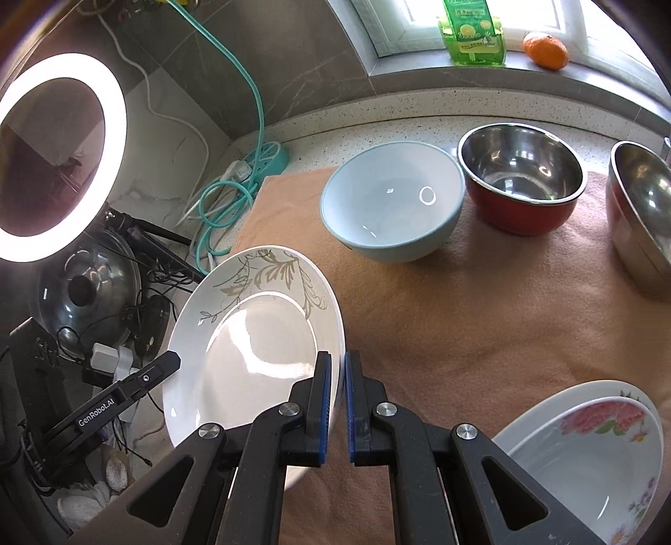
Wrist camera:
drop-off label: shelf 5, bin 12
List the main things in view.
Bowls, plates, ring light, cables, pot lid, bottle, orange fruit, gripper, brown covering, window

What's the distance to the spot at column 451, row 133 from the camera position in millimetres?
295

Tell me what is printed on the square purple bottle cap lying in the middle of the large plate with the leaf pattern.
There's no bottle cap there; the plate is empty.

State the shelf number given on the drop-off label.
The drop-off label gives shelf 5.

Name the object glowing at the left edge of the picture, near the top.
It is a white ring light.

